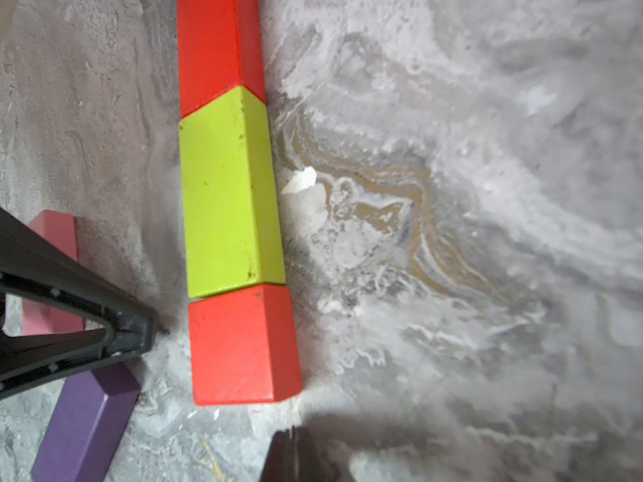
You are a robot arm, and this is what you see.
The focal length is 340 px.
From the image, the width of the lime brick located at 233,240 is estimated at 3.1 centimeters.
